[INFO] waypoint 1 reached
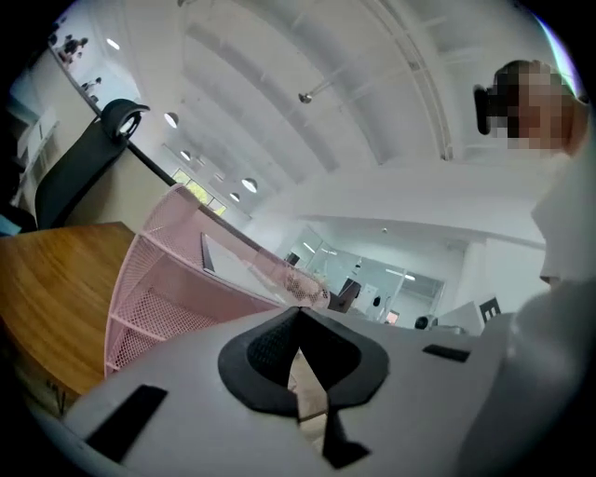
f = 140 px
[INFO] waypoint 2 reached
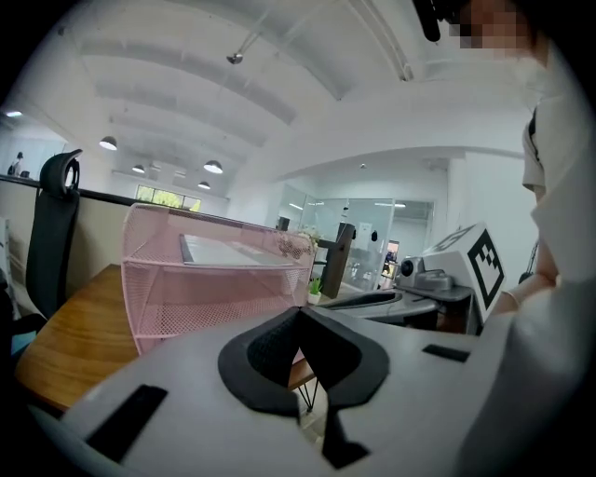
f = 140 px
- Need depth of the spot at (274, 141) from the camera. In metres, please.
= 3.3
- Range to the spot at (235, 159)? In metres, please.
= 4.4
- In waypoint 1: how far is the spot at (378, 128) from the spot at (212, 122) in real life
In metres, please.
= 4.9
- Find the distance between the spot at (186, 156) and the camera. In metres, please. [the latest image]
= 4.0
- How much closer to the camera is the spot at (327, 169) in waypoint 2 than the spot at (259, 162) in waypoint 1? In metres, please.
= 2.2
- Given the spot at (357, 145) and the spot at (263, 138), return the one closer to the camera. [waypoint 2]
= spot at (357, 145)
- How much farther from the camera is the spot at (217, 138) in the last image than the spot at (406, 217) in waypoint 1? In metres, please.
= 1.9
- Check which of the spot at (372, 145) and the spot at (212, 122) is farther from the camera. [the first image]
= spot at (212, 122)
